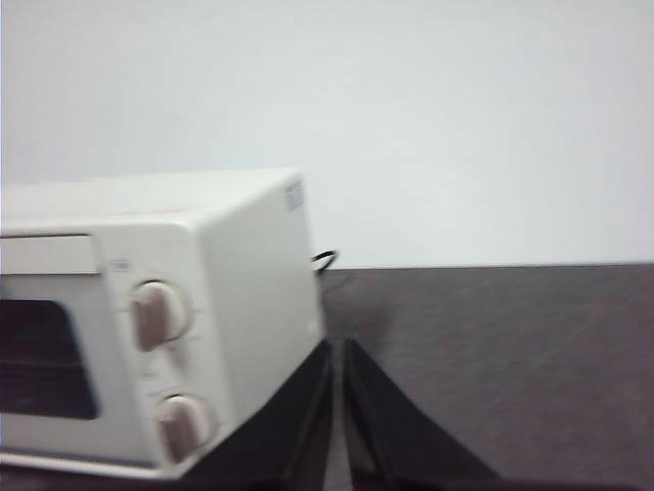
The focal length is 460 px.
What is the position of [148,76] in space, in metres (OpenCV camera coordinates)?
(-0.279, -0.251, 0.693)

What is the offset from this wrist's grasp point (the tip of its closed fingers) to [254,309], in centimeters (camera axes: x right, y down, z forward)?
(-5.5, 1.5, 18.8)

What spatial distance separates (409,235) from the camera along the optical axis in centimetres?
70.9

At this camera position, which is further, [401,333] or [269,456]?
[401,333]

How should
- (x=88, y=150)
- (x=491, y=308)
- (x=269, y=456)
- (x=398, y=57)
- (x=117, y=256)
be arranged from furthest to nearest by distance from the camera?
1. (x=88, y=150)
2. (x=398, y=57)
3. (x=491, y=308)
4. (x=117, y=256)
5. (x=269, y=456)

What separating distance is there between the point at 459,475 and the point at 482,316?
0.524 metres

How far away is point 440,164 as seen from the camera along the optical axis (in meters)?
0.662

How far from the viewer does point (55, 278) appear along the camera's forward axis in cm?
27.9

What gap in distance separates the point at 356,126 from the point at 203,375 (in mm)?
474

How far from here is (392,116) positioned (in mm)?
650

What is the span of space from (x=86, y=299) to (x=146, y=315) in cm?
5.4

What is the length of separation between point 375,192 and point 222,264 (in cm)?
45.2

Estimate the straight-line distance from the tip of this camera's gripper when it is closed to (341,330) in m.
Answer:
0.443

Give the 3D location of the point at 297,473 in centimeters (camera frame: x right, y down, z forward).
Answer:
(-0.6, 3.5, 7.2)

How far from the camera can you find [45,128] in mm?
752

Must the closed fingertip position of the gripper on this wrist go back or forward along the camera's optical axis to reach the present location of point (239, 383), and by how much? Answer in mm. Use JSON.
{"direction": "forward", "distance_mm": 167}

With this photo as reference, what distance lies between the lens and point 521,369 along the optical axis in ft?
1.460

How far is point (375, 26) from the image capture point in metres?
0.616

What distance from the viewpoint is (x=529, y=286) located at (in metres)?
0.636

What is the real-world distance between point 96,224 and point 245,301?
0.319 ft

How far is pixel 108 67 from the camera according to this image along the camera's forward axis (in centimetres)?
70.0

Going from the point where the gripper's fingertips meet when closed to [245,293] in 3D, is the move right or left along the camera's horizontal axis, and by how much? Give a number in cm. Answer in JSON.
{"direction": "left", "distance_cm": 5.9}

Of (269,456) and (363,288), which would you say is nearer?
(269,456)

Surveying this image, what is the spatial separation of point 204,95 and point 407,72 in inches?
11.73

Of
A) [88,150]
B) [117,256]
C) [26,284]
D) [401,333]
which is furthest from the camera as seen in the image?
[88,150]

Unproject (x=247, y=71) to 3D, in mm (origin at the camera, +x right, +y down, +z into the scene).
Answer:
(-126, -249, 665)
